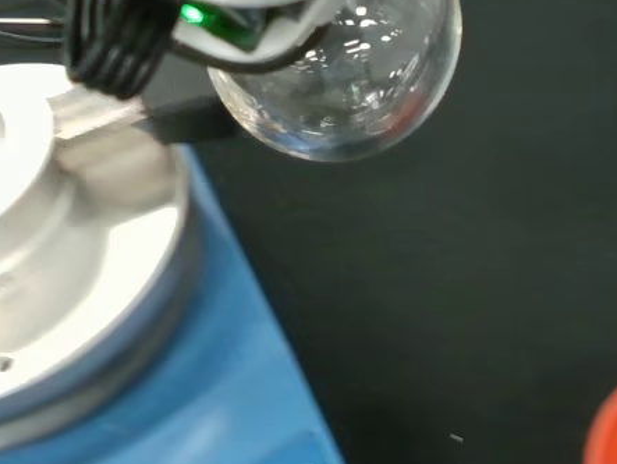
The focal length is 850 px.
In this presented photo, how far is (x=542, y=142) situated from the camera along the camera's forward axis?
394 mm

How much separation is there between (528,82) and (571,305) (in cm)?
12.6

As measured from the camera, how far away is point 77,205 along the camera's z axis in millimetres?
270

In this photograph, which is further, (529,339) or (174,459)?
(529,339)

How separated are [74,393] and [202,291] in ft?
0.184

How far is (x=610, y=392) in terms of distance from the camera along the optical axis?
12.69 inches

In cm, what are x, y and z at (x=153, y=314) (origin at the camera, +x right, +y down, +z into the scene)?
(-4.8, 2.5, 26.2)

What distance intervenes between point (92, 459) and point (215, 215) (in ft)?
0.309

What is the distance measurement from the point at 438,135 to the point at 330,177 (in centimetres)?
5.6

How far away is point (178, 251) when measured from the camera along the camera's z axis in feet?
0.883

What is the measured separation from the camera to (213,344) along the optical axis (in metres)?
0.275

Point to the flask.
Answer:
(344, 62)

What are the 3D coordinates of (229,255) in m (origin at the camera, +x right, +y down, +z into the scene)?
(-0.028, 0.008, 0.297)

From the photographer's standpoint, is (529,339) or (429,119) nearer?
(529,339)

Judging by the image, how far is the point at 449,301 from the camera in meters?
0.349

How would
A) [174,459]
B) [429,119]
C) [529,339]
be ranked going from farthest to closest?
[429,119], [529,339], [174,459]

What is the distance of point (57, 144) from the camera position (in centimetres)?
26.1

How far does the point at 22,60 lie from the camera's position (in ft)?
1.474
